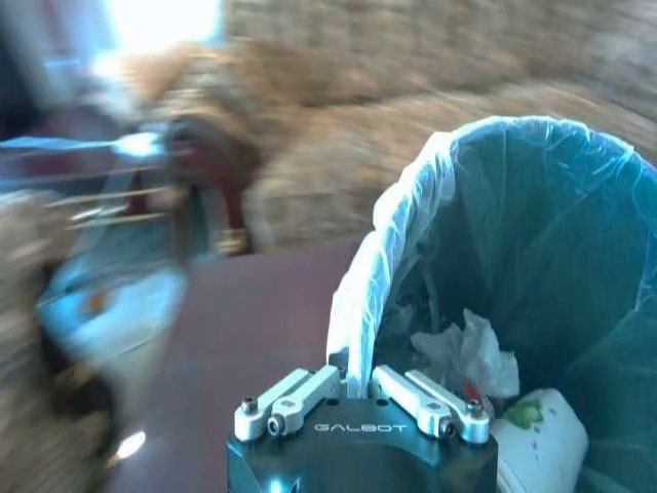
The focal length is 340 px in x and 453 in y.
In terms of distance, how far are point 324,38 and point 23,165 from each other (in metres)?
1.367

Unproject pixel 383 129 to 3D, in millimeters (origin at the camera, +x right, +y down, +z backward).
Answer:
(216, -392, -1478)

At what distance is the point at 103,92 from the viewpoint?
171.9cm

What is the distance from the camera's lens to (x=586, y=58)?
156.9 centimetres

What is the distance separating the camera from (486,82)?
1630 mm

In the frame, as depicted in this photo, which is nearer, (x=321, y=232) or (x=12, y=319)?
(x=12, y=319)

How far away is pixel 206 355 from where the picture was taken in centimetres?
70.2

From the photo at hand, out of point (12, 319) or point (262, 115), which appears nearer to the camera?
point (12, 319)

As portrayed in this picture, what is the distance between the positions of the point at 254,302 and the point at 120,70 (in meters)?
1.299

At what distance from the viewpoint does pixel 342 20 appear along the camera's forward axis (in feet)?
5.089

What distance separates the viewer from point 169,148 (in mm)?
1236

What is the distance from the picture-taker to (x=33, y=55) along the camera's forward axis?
1.804 meters

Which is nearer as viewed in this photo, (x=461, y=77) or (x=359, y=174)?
(x=359, y=174)

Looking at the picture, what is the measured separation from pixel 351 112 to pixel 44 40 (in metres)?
1.807

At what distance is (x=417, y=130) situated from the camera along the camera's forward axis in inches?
56.10

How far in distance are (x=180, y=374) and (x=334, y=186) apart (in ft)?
2.432

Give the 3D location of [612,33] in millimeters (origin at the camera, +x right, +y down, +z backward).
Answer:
(1280, -741, -1539)
